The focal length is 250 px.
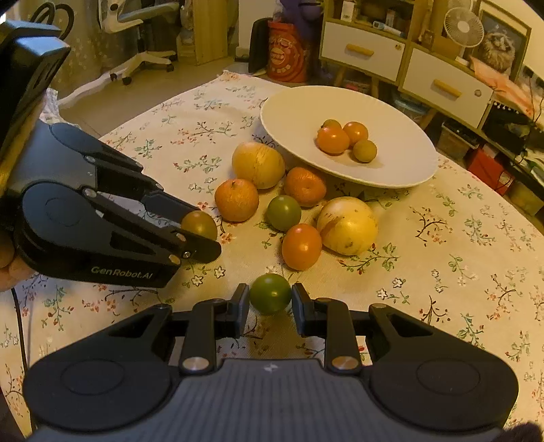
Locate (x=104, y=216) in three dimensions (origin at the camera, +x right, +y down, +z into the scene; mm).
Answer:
(-82, -7, 106)

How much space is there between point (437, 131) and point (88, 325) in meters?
1.305

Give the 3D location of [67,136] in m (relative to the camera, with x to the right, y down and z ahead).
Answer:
(-0.137, -0.064, 0.121)

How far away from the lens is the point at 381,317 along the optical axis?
0.257 feet

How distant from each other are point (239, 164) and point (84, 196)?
0.140m

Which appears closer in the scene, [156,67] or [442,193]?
[442,193]

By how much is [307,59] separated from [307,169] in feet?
4.041

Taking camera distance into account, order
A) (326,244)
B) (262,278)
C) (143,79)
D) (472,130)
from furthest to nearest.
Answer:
1. (143,79)
2. (472,130)
3. (326,244)
4. (262,278)

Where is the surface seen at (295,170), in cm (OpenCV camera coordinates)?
(2.2, -5.3, 21.7)

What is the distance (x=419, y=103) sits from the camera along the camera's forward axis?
851 mm

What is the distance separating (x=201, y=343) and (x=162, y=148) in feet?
0.899

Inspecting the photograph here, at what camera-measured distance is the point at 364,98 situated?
1.008 feet

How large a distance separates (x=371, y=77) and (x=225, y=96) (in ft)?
2.850

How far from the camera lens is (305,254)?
179 mm

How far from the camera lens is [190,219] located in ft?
0.614

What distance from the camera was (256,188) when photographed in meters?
0.223

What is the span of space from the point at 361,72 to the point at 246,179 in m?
1.045

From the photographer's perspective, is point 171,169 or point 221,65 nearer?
point 171,169

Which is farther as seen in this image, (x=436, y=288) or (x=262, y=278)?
(x=436, y=288)

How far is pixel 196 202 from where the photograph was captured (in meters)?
0.229

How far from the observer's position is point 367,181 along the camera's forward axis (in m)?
0.195

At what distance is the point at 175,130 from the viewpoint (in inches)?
11.79

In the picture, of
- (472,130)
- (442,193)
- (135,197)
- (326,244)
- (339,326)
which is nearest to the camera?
(339,326)
